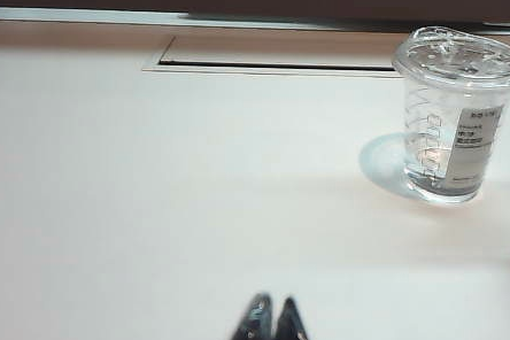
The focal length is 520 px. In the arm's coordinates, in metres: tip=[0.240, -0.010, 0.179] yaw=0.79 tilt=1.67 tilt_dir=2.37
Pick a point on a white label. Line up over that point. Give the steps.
White label: pixel (474, 145)
Going straight down, the gripper lands: below the picture
Gap right in the picture ≈ 0.116 m
Gap up in the picture ≈ 0.265 m
Picture right, in the arm's axes = (cos(yaw), sin(yaw)) = (cos(0.79), sin(0.79)) = (0.704, 0.710)
Picture up, in the arm's axes = (-sin(yaw), cos(yaw)) = (-0.710, 0.704)
Move = gap right × picture right + gap up × picture up = 0.116 × (0.704, 0.710) + 0.265 × (-0.710, 0.704) = (-0.106, 0.269) m
Goal = tip + move = (0.240, -0.010) + (-0.106, 0.269) = (0.134, 0.259) m
Length of the move = √((-0.106)² + 0.269²) = 0.289 m
Lined up already (within 0.02 m)? 0.289 ≥ 0.02, so no
